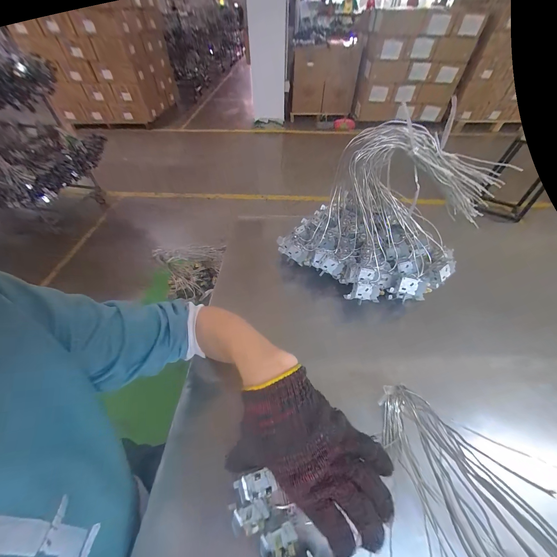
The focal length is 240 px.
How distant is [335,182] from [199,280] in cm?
107.7

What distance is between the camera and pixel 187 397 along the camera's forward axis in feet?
1.247

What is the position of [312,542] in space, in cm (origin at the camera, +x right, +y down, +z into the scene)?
(3.7, 28.3, 25.5)

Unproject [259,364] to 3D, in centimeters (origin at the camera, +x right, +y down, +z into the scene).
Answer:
(-1.9, 8.8, 24.5)

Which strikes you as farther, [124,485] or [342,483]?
[124,485]

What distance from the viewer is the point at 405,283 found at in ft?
1.447

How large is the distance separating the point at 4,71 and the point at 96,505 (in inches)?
67.09

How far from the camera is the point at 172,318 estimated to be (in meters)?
0.324

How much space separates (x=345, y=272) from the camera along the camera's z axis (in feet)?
1.680

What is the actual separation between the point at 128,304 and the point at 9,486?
0.177 m

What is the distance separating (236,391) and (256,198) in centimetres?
197.3

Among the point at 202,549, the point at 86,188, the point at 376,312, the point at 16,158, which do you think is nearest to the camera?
the point at 202,549

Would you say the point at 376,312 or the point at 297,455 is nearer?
the point at 297,455

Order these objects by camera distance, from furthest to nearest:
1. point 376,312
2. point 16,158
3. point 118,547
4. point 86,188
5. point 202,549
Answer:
point 86,188, point 16,158, point 376,312, point 202,549, point 118,547

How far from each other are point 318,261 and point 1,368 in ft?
1.506

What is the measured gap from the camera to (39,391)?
19.1 centimetres

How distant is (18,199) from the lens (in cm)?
129.0

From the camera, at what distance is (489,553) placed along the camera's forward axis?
10.18 inches

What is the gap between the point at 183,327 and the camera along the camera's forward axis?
33.8 cm

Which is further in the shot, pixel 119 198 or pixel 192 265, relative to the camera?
pixel 119 198

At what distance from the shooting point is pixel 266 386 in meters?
0.218

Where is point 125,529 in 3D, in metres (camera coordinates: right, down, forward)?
(-0.184, 0.303, 0.287)

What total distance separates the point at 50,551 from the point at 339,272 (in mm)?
503
